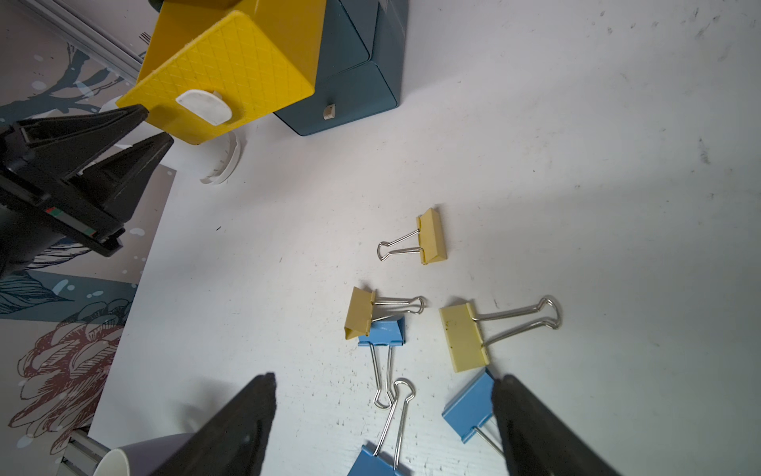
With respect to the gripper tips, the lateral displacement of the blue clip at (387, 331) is 0.4 cm right.
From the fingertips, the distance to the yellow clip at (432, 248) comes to 19.3 cm.
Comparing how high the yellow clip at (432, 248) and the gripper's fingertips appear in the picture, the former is higher.
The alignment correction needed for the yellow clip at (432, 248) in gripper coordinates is 5.0 cm right and 4.7 cm down.
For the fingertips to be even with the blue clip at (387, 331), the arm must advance 14.0 cm.
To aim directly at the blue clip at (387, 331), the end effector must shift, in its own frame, down.
